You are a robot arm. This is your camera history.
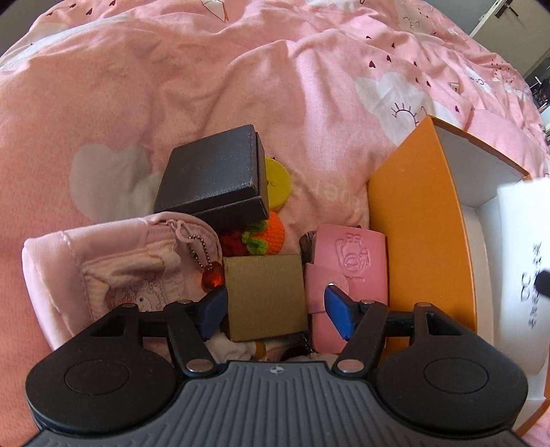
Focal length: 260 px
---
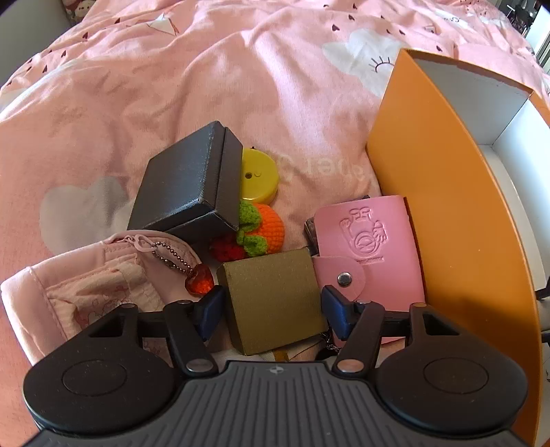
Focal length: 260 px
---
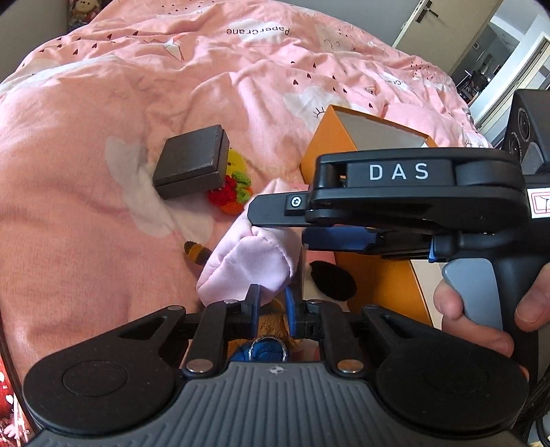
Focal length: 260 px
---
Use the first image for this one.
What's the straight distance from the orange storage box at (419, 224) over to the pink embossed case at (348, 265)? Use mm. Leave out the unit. 65
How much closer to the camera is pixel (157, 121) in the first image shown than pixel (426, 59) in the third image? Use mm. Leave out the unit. 1269
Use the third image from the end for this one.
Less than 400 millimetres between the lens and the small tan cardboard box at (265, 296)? Yep.
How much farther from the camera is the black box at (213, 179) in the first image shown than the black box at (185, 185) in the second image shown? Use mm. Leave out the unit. 22
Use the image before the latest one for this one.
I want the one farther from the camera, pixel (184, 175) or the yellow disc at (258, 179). yellow disc at (258, 179)
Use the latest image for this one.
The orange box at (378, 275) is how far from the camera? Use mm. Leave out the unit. 209
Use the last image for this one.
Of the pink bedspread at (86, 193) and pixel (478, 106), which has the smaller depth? pink bedspread at (86, 193)
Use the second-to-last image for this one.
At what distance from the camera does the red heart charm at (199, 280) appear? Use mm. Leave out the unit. 136
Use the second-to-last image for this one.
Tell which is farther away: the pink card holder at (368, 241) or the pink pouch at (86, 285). pink card holder
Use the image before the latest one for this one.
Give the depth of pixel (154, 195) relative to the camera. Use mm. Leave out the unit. 149
